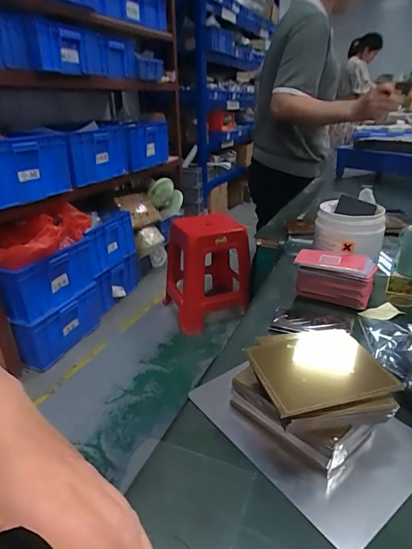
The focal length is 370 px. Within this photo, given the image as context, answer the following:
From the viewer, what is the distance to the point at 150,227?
2.174m

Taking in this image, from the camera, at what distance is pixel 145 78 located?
1.854 m

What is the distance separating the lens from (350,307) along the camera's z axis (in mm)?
476

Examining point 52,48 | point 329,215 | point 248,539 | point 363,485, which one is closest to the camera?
point 248,539

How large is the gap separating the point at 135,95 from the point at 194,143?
68.1cm

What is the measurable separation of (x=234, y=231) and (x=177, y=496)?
146.3 centimetres

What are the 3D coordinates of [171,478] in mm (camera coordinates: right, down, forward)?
(-26, 150, 275)

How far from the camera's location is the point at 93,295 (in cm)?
178.5

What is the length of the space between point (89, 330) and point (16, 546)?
161.5 centimetres

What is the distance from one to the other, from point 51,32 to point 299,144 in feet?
3.154

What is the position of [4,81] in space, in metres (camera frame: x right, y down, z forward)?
(-0.660, -0.632, 1.219)

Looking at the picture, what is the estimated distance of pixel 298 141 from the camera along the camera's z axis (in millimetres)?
1137

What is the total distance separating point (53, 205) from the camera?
157.0 centimetres

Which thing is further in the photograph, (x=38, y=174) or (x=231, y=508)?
(x=38, y=174)

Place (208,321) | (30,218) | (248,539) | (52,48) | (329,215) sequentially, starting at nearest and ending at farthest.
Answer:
1. (248,539)
2. (329,215)
3. (52,48)
4. (30,218)
5. (208,321)

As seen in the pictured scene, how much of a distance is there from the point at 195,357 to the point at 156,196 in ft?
3.927

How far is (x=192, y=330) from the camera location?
1.740m

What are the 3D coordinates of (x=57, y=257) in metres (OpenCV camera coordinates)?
(-0.585, -0.068, 1.465)

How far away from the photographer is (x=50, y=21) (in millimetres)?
1332

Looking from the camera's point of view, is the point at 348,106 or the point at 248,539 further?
the point at 348,106

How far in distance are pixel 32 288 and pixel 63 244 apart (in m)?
0.260

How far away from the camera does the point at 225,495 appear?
264 mm
